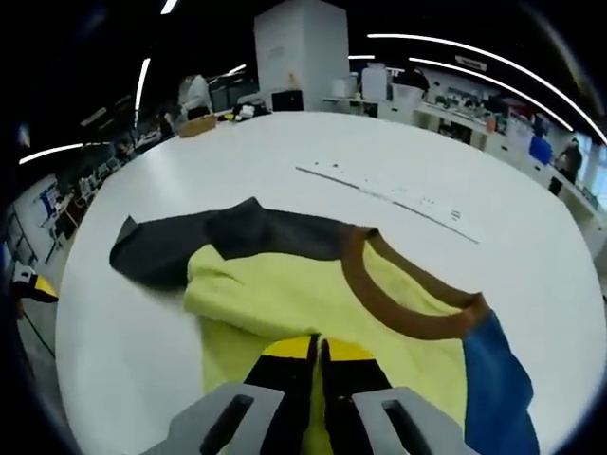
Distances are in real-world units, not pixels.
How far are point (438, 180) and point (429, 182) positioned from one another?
0.088 feet

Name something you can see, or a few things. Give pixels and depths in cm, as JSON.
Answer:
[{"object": "table", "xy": [285, 142], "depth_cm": 44.8}, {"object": "brown collar", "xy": [398, 308], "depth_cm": 12.9}, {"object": "shirt", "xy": [285, 284], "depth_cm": 13.8}]

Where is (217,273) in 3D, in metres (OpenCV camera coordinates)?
(-0.069, 0.022, 0.133)

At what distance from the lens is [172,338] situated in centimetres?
12.0

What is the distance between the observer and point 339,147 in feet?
1.294

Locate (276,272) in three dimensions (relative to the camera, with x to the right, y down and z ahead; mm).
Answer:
(-27, 22, 144)

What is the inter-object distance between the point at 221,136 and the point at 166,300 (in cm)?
70.6

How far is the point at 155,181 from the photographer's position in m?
0.400

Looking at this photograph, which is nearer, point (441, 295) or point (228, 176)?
point (441, 295)

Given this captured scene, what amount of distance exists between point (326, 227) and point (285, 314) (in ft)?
0.349

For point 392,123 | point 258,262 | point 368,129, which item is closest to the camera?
point 258,262

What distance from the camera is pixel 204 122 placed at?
85.2cm

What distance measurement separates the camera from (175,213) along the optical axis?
258 mm

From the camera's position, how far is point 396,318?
12.2 centimetres

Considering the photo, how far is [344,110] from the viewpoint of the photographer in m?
2.456

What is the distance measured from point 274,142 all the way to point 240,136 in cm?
22.0

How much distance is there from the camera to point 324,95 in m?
2.201

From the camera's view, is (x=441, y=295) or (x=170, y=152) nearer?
(x=441, y=295)
